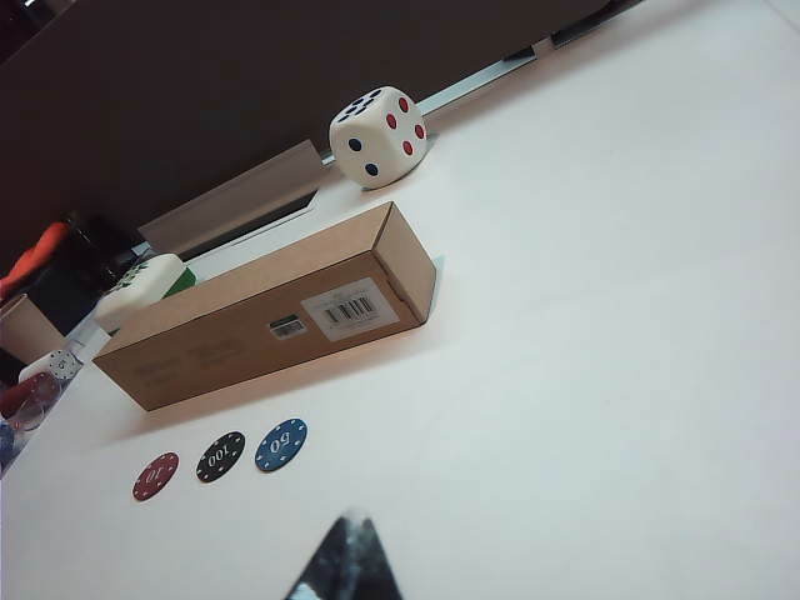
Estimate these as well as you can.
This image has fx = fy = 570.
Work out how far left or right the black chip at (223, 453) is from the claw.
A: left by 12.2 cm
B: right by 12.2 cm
A
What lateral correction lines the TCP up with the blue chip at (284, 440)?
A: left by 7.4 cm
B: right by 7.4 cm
A
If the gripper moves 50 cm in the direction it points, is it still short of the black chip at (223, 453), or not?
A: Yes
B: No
B
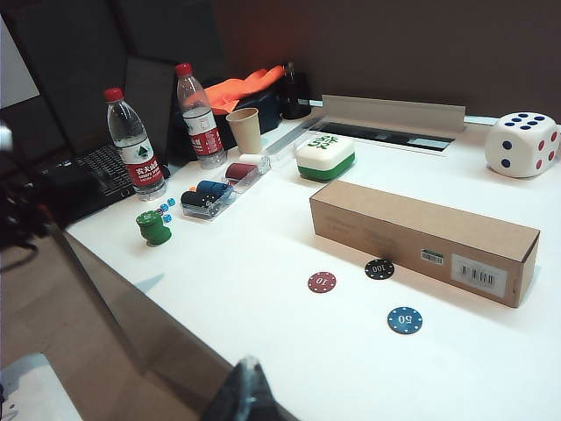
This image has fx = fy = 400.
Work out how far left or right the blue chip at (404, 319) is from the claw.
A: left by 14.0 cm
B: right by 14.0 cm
B
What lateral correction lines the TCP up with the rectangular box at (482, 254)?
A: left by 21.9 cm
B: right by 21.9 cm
B
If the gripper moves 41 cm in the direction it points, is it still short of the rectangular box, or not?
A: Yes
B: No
B
